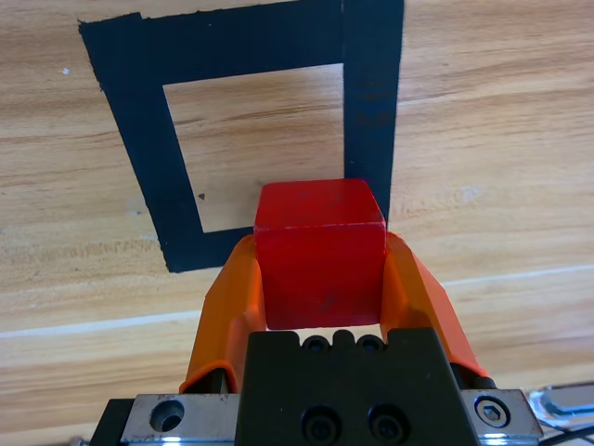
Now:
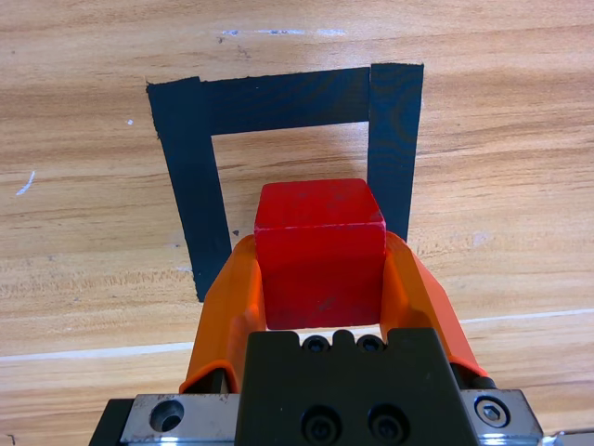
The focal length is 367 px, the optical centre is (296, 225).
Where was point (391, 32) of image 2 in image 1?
out of view
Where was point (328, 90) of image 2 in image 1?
[293, 26]
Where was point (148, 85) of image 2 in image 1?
[81, 24]
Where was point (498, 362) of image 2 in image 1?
[488, 323]
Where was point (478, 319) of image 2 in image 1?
[467, 280]
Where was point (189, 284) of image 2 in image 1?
[157, 254]
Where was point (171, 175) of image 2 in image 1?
[122, 133]
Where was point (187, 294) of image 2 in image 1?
[156, 264]
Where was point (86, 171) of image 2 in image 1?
[24, 131]
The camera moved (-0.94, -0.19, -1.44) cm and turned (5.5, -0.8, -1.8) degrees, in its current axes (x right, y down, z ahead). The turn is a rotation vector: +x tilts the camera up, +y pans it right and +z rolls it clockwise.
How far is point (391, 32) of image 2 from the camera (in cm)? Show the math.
Same point in image 1: out of view, so can't triangulate
Depth by eye ≈ 12.9 cm
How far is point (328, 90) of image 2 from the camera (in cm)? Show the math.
Same point in image 1: (293, 26)
Lens distortion: small
Corrected for the turn = (293, 26) rotated by (-5.5, 0.8, 1.8) degrees = (304, 70)
Shift in x = 304 − 328 = -24 px
Pixels from centre = 304 − 296 = 8 px
Depth = (focal length × move right − pixels from centre × move ahead) ÷ shift = (367 × (-0.94) − 8 × (-1.44)) ÷ (-24) = (-344.98 − (-11.52)) ÷ (-24) = -333.46 ÷ (-24) = 13.9 cm
